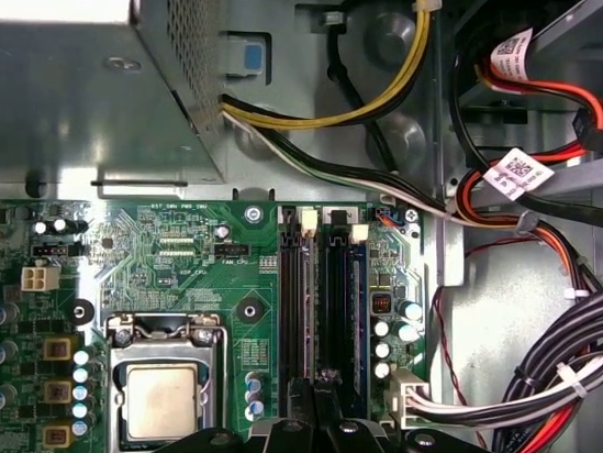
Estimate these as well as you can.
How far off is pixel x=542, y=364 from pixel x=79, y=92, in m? Somewhere around 0.168 m.
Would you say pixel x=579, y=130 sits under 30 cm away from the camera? Yep
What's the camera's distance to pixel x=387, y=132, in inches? Approximately 8.5 in.
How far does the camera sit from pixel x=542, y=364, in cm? The depth is 15.9 cm.
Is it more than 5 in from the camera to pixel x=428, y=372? Yep
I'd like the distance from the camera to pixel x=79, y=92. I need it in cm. Depth: 8.2 cm.
